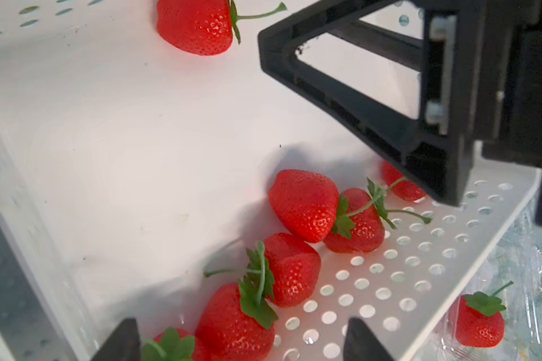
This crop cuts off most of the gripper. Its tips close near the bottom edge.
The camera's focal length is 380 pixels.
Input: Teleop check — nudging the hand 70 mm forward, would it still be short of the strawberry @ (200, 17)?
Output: yes
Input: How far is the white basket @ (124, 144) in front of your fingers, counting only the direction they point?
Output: 113 mm
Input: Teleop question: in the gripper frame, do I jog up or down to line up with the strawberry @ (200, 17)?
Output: up
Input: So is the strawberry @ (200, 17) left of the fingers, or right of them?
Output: left
